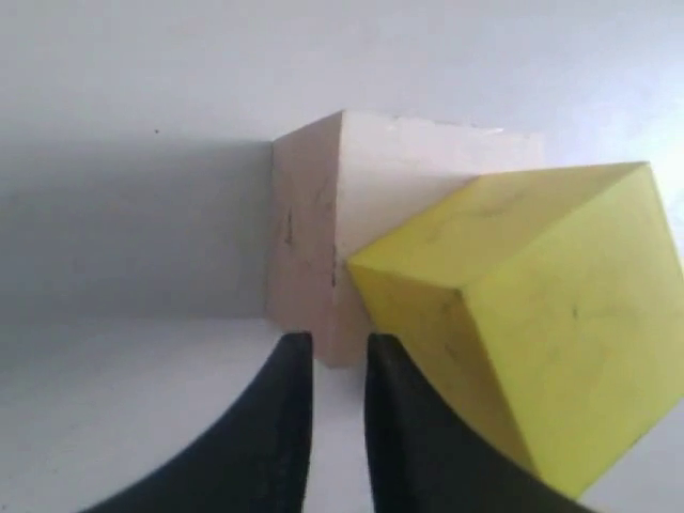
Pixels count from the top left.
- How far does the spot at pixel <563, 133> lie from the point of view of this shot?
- 29.4 centimeters
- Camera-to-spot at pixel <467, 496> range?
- 6.2 centimeters
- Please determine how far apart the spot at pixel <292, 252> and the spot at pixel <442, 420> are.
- 12.6 centimeters
